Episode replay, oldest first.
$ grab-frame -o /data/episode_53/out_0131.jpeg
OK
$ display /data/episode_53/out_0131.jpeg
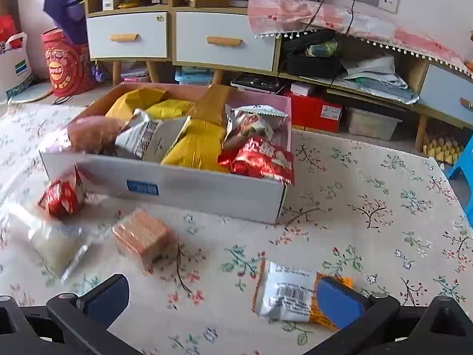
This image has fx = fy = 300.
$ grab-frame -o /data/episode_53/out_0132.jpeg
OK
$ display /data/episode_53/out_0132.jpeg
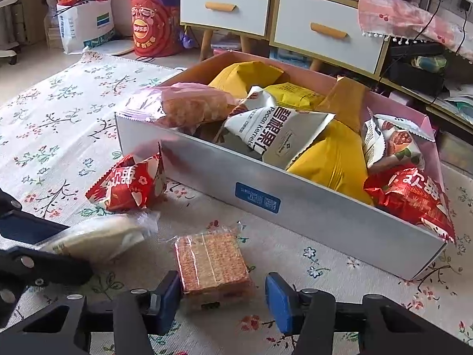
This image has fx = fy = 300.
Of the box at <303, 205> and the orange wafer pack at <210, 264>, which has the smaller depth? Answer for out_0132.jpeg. orange wafer pack
